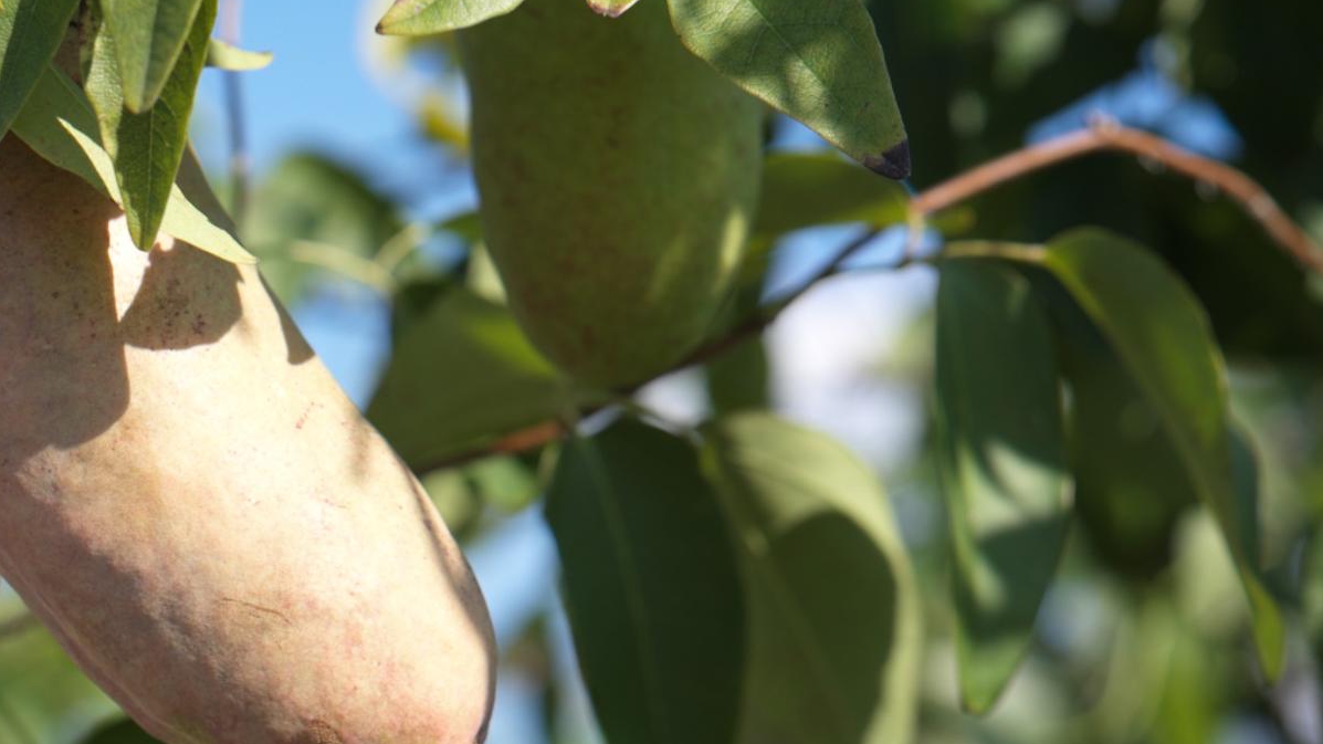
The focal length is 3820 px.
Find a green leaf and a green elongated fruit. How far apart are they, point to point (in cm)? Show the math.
Green leaf: pixel (997, 464), depth ~ 53.0 cm
Green elongated fruit: pixel (580, 81), depth ~ 47.7 cm
Difference across the image ~ 7.9 cm
Depth difference = 53.0 - 47.7 = 5.3 cm
Total distance = sqrt(difference across the image**2 + depth difference**2) = sqrt(7.9**2 + 5.3**2) = 9.5 cm
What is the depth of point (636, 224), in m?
0.48
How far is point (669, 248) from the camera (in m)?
0.49
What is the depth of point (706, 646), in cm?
54.3
